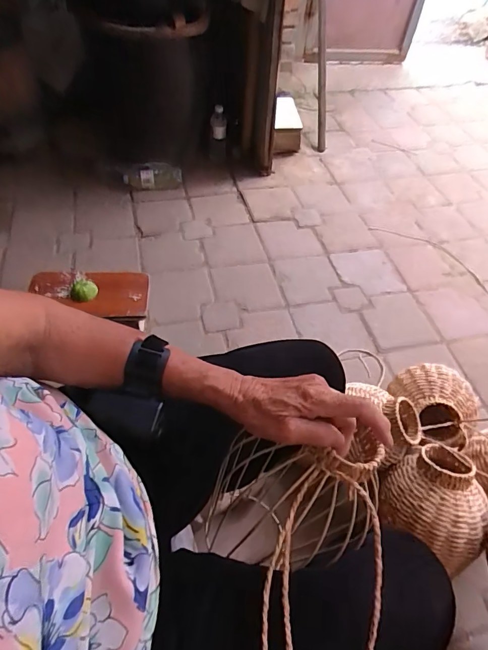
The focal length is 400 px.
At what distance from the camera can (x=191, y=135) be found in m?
1.71

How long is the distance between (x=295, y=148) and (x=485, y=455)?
4.538 ft

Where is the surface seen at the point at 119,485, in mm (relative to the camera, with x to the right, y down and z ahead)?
(-97, 124, 307)

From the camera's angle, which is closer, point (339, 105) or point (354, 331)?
point (354, 331)

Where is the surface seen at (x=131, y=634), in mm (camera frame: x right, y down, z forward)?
(-71, 195, 250)

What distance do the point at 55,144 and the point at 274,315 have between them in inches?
43.60

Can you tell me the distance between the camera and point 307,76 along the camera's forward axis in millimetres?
2149

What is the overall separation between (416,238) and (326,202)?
36.3cm

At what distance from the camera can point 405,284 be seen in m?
1.27

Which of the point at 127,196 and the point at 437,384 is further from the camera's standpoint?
the point at 127,196

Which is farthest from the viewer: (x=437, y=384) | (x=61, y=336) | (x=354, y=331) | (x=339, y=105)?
(x=339, y=105)

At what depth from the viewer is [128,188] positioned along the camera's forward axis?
4.976 feet

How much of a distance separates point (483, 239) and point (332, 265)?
0.61 meters

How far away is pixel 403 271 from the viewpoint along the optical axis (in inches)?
52.79

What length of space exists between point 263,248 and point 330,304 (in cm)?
30.4

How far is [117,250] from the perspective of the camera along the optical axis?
133.0 centimetres

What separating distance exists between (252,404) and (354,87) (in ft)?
7.83

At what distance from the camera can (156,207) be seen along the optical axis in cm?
145.5

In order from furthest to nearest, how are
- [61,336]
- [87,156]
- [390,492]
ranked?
1. [87,156]
2. [390,492]
3. [61,336]

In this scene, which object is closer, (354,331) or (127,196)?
(354,331)

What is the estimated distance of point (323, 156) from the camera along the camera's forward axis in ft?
5.75

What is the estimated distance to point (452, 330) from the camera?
4.041 ft

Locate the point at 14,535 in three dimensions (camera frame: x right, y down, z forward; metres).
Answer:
(-0.124, 0.114, 0.214)
